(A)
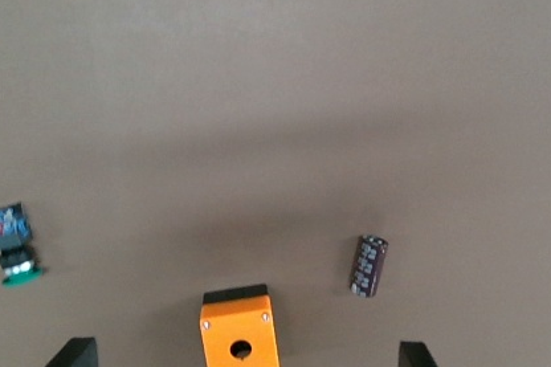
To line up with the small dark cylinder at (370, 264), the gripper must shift right.
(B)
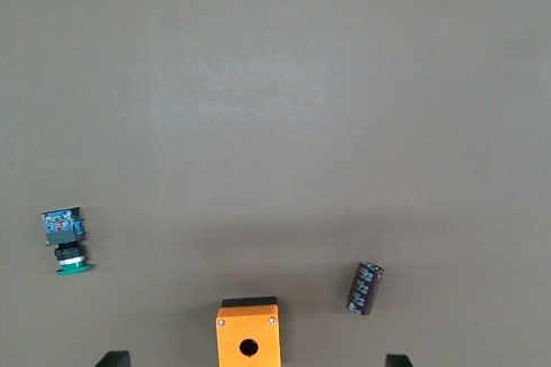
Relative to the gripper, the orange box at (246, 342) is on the left.
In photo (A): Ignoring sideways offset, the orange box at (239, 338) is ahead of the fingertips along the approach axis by 33 centimeters.
